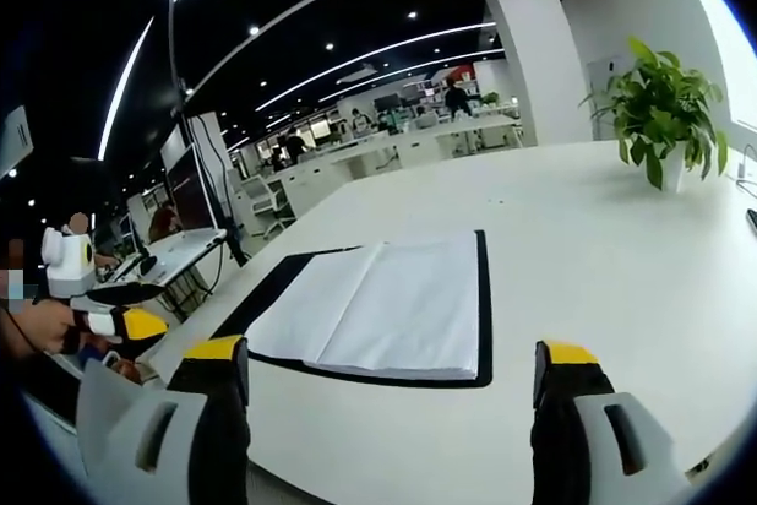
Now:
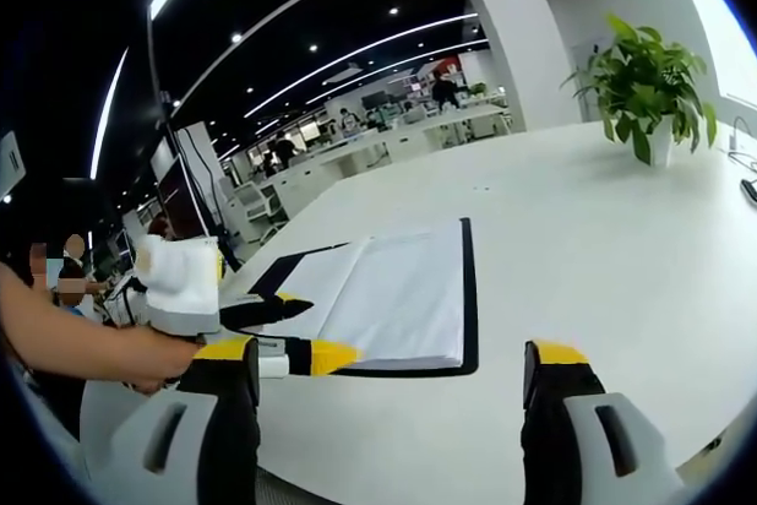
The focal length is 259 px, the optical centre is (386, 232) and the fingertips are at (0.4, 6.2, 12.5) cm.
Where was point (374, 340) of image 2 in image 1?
[389, 348]
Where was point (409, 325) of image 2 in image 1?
[426, 336]
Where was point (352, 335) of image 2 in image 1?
[366, 342]
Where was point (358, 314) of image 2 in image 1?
[371, 321]
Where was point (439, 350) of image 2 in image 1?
[455, 363]
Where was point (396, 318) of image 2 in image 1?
[411, 327]
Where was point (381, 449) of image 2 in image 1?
[392, 456]
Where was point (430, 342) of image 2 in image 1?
[447, 354]
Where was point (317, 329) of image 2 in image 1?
[329, 333]
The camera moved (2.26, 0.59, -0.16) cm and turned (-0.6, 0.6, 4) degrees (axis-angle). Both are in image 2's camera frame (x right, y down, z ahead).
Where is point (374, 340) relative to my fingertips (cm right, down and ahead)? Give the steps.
In image 1: (389, 348)
Lens distortion: too large to triangulate
Depth by eye ≈ 27.7 cm
Right of the camera ≈ -1.4 cm
Down from the camera ≈ 12.3 cm
From the fingertips = (right, down, depth) − fingertips = (-1.4, 12.3, 27.7) − (0.4, 6.2, 12.5) = (-1.8, 6.1, 15.2) cm
Between the fingers? no
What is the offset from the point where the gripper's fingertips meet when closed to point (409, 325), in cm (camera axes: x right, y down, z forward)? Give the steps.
In image 1: (426, 336)
Lens distortion: small
Without the rotation = (426, 336) rotated by (0.6, -0.6, -4) degrees = (430, 330)
Shift in x = 430 − 409 = 21 px
Pixels from centre = 430 − 386 = 44 px
Depth = (focal length × move right − pixels from centre × move ahead) / shift = (259 × 2.26 − 44 × (-0.16)) / 21 = (585.34 − (-7.04)) / 21 = 592.38 / 21 = 28.2 cm
Right of the camera ≈ 2.6 cm
Down from the camera ≈ 10.7 cm
From the fingertips = (right, down, depth) − fingertips = (2.6, 10.7, 28.2) − (0.4, 6.2, 12.5) = (2.2, 4.5, 15.7) cm
Between the fingers? no
